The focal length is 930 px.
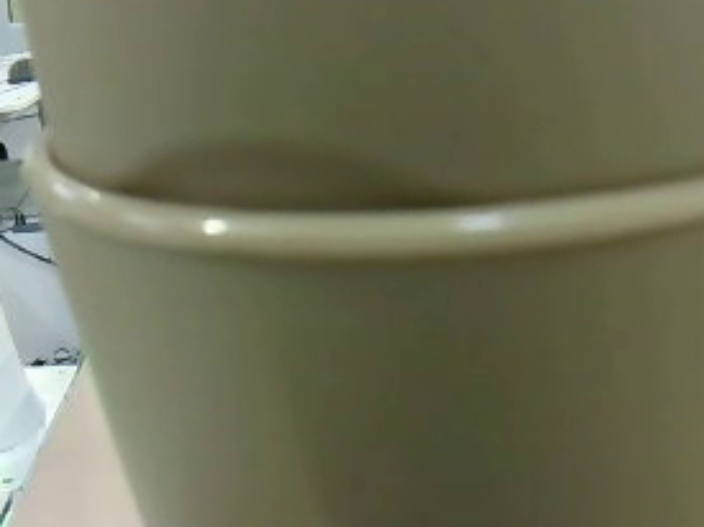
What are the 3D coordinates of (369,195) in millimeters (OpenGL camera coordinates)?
(1, 4, -56)

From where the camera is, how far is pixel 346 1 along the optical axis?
0.051m

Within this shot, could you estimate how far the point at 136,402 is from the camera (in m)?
0.072

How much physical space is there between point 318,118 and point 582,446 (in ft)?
0.096

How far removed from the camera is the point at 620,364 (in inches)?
2.34

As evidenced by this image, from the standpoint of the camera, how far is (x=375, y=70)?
0.053 metres

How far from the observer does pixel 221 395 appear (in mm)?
65

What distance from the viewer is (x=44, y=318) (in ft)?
8.346

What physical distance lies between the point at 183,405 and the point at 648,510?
37 mm

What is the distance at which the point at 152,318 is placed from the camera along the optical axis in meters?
0.065

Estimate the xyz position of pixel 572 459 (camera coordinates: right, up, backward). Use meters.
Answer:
(0.016, -0.014, -0.063)

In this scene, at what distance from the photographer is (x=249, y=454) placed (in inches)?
2.63

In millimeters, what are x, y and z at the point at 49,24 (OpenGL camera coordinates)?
(-21, 17, -61)

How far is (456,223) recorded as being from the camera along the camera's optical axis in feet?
0.181
